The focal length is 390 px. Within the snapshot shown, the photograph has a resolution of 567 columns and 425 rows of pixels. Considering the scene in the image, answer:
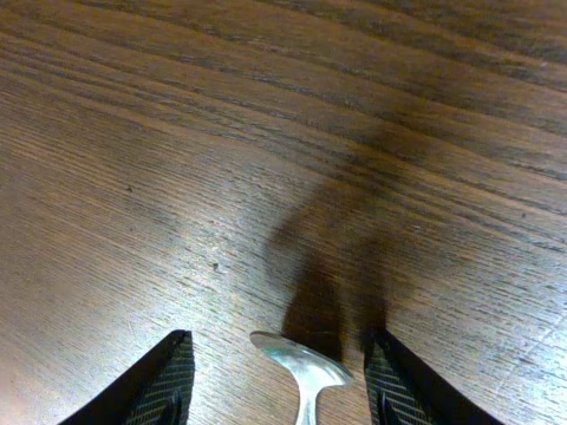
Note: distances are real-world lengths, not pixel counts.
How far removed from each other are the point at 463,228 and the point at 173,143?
0.229 ft

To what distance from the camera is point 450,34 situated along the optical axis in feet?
0.20

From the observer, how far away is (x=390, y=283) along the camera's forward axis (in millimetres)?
89

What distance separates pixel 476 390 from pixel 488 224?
0.04 metres

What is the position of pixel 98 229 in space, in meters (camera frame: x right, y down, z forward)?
(-0.061, 0.006, 0.125)

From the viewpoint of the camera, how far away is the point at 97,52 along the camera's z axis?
9.4 centimetres

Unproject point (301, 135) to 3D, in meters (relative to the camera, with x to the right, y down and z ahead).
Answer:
(0.004, -0.016, 0.081)

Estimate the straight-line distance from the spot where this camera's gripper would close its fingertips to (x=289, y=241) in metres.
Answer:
0.03

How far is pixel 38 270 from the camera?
0.510 ft

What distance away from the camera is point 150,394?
0.07 metres

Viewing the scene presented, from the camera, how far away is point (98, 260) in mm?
134

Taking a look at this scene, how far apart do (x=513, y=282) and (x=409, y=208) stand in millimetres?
25

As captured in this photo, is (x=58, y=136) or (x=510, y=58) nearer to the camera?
(x=510, y=58)

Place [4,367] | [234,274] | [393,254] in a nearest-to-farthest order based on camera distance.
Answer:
[393,254] < [234,274] < [4,367]

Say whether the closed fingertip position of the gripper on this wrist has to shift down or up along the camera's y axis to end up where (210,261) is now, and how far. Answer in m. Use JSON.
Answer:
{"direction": "up", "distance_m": 0.020}

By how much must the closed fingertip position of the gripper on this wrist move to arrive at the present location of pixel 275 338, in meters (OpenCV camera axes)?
(-0.001, 0.002, 0.013)

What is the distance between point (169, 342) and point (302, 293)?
0.04 m

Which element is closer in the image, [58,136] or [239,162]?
[239,162]

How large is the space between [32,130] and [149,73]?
53 mm

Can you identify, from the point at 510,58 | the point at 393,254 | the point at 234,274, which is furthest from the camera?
the point at 234,274

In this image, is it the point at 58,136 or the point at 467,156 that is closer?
the point at 467,156

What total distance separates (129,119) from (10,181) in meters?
0.07

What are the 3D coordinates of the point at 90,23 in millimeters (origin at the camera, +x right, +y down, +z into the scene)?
(-46, -45, 91)

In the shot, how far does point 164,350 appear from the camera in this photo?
79 mm

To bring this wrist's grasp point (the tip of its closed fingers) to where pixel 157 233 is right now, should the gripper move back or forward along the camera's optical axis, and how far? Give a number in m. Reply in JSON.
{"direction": "forward", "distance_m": 0.019}

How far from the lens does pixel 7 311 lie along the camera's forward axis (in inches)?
7.37

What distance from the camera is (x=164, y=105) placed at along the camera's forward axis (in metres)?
0.09
